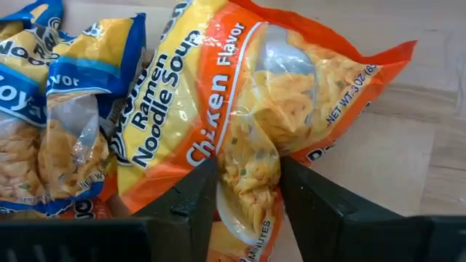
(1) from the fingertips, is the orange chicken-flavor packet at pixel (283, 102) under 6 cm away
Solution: yes
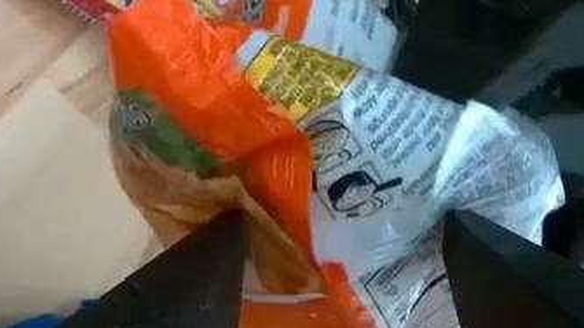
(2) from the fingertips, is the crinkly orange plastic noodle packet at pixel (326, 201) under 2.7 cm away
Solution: yes
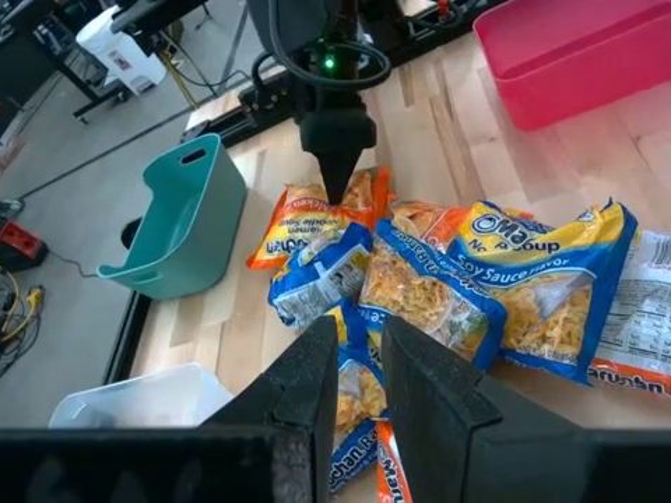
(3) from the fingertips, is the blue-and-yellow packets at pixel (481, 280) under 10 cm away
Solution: no
